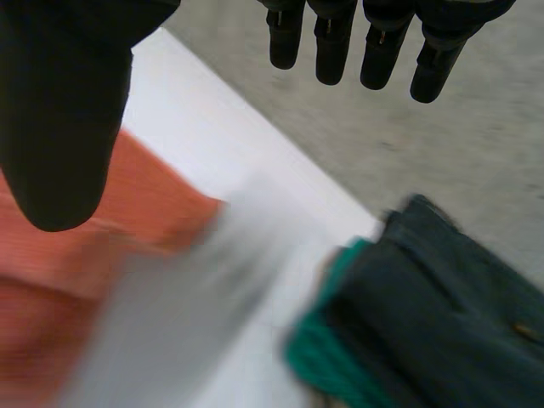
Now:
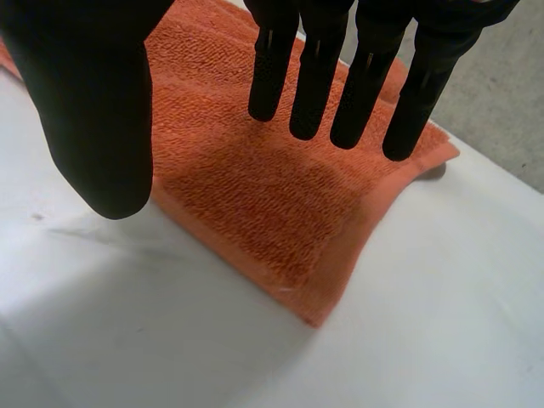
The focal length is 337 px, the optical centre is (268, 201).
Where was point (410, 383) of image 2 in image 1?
[172, 329]
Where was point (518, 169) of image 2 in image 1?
[339, 178]
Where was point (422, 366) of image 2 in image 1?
[185, 319]
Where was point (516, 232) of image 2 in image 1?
[303, 229]
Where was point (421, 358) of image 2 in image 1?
[186, 314]
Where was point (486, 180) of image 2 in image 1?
[300, 188]
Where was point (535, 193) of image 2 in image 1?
[344, 197]
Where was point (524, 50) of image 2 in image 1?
[342, 89]
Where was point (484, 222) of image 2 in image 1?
[278, 222]
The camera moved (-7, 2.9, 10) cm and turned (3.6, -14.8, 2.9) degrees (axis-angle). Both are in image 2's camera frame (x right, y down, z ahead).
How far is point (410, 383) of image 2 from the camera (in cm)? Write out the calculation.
Match in image 1: (172, 329)
Lens distortion: small
With the camera's turn undone = (172, 329) rotated by (-3.6, 14.8, -2.9) degrees = (267, 351)
Parallax in x = 267 - 410 = -143 px
Pixels from centre = 267 - 268 = -1 px
Depth = (focal length * move right - pixels from centre * move ahead) / parallax = (337 * (-7) - (-1) * 10) / (-143) = (-2359 - (-10)) / (-143) = -2349 / (-143) = 16.4 cm
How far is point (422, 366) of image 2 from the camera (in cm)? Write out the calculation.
Match in image 1: (185, 319)
Lens distortion: small
With the camera's turn undone = (185, 319) rotated by (-3.6, 14.8, -2.9) degrees = (279, 342)
Parallax in x = 279 - 422 = -143 px
Pixels from centre = 279 - 268 = 11 px
Depth = (focal length * move right - pixels from centre * move ahead) / parallax = (337 * (-7) - 11 * 10) / (-143) = (-2359 - 110) / (-143) = -2469 / (-143) = 17.3 cm
